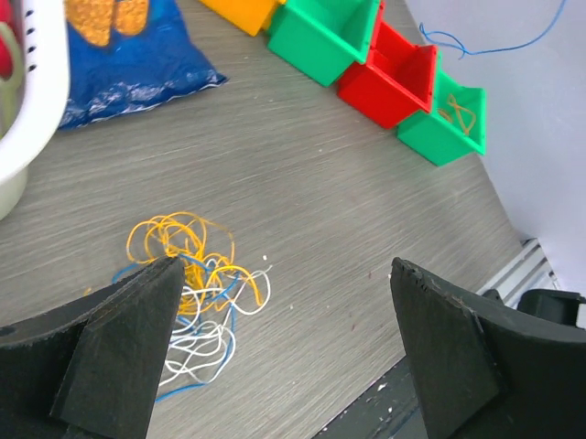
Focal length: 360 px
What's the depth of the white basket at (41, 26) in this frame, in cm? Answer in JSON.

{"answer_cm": 19.8}

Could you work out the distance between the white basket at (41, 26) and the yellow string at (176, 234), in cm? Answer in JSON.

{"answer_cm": 19.9}

